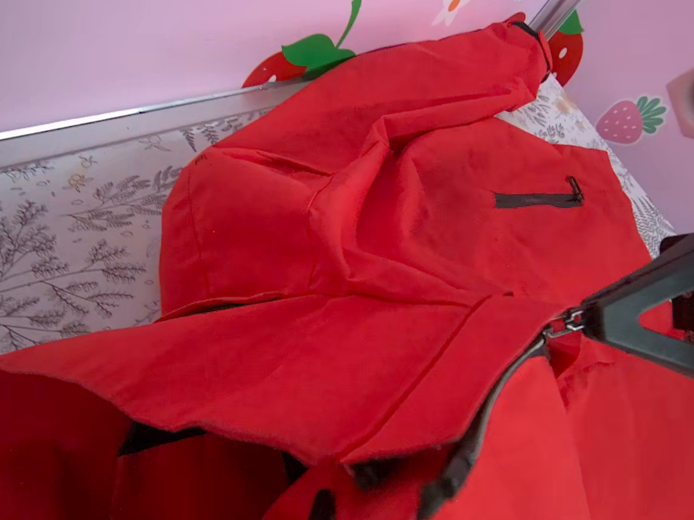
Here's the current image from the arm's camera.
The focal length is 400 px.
Q: distance from camera to the spot at <28, 179>?
A) 17.3 cm
B) 60.7 cm
C) 26.3 cm
D) 40.0 cm
A: C
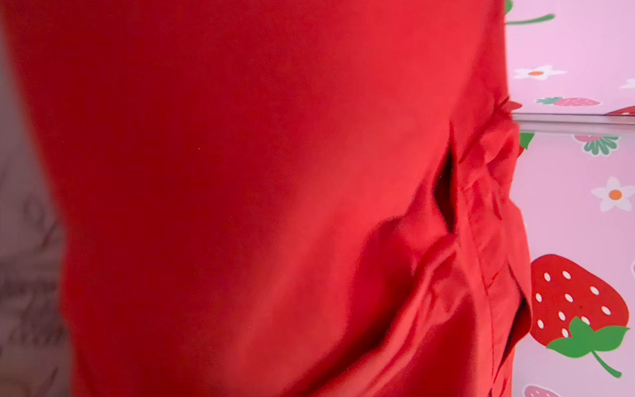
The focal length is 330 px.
Q: distance from camera to the spot at <624, 196>?
A) 61.2 cm
B) 34.1 cm
A: A
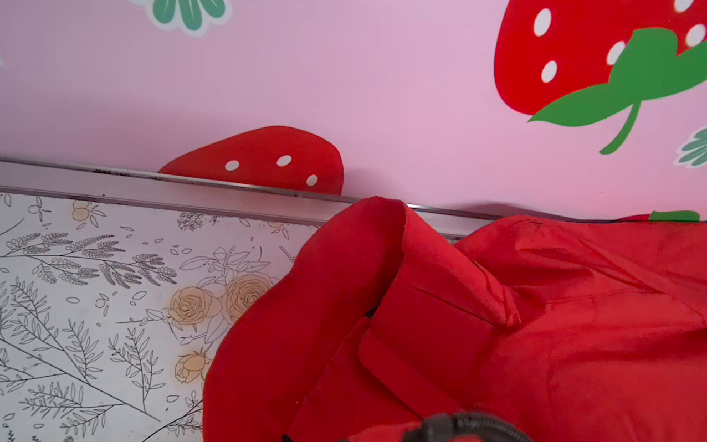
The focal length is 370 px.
Q: distance from camera to the spot at <428, 106>?
A) 5.7 cm
B) 56.0 cm
C) 26.1 cm
D) 12.2 cm
A: C
